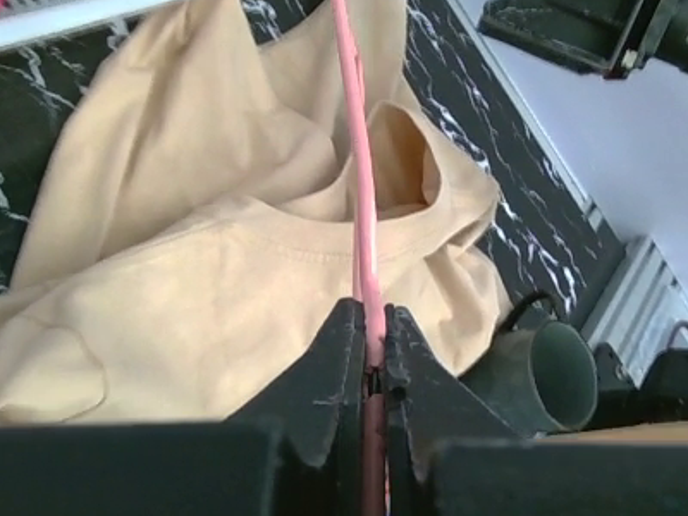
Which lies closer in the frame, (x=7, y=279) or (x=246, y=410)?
(x=246, y=410)

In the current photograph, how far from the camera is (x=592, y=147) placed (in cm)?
84.6

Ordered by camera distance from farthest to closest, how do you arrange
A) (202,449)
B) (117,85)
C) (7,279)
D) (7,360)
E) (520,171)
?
(520,171) → (117,85) → (7,279) → (7,360) → (202,449)

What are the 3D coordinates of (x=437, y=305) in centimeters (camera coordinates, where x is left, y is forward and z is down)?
(-7.4, 52.9, 3.7)

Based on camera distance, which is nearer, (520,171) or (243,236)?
(243,236)

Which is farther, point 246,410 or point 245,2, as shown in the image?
point 245,2

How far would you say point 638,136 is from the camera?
0.80 m

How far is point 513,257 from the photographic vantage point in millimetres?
690

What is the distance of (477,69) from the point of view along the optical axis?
2.443ft

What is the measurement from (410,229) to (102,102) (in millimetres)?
220

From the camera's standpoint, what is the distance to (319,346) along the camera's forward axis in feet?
0.37

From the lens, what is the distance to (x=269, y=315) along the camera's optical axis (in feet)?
1.38

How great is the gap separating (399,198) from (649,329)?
0.44 m

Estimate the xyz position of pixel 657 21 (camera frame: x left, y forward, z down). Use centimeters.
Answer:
(-17.5, 35.7, -13.2)

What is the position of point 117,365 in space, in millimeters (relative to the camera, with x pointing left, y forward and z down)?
(101, 311, 48)

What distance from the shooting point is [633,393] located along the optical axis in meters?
0.62

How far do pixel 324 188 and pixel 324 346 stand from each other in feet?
1.26

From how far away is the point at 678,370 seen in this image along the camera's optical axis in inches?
23.25

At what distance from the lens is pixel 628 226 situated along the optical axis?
879 millimetres

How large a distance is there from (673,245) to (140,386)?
75.5cm

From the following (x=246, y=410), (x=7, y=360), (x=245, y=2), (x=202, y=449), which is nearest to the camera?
(x=202, y=449)

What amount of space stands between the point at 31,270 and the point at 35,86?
12.8cm

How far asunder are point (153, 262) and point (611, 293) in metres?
0.59
